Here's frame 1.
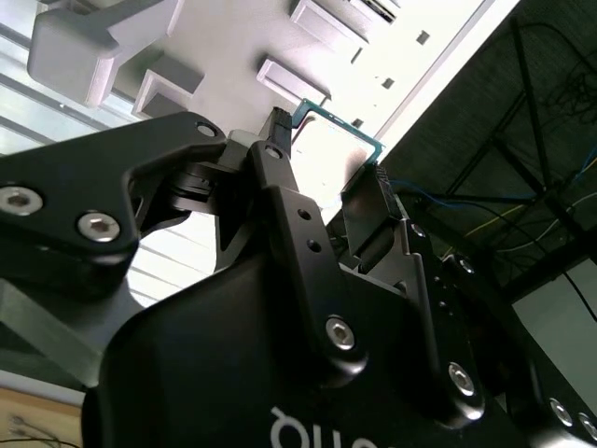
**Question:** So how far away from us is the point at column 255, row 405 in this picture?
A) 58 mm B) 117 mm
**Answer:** A) 58 mm

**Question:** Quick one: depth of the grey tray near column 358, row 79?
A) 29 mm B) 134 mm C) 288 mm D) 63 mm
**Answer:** C) 288 mm

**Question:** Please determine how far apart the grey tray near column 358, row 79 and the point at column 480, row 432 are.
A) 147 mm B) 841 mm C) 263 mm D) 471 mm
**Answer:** C) 263 mm

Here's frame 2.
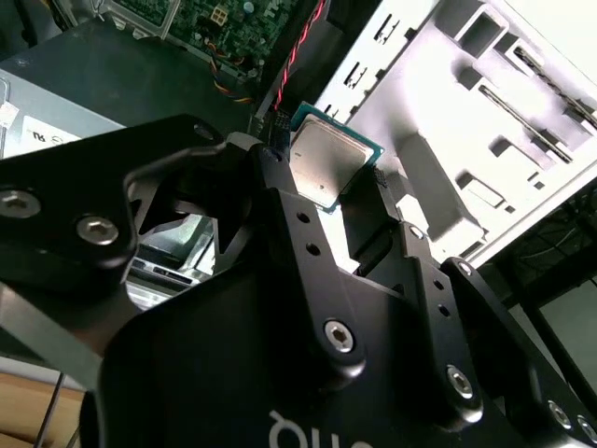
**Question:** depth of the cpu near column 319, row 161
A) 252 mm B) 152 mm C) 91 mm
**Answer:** B) 152 mm

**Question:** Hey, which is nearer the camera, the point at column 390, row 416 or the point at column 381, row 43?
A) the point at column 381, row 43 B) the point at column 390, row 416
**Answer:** B) the point at column 390, row 416

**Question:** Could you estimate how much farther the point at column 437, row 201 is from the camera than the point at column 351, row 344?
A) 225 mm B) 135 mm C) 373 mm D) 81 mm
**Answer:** A) 225 mm

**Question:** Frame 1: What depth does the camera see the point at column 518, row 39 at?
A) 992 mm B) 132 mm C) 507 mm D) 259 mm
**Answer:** A) 992 mm

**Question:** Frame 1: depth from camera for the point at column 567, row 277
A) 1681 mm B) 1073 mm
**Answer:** B) 1073 mm

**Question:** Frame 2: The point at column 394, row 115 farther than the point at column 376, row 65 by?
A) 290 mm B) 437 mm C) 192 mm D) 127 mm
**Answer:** C) 192 mm

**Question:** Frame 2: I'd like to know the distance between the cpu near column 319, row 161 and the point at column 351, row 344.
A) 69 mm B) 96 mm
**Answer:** B) 96 mm

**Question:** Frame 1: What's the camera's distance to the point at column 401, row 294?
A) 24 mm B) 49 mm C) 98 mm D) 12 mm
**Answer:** C) 98 mm

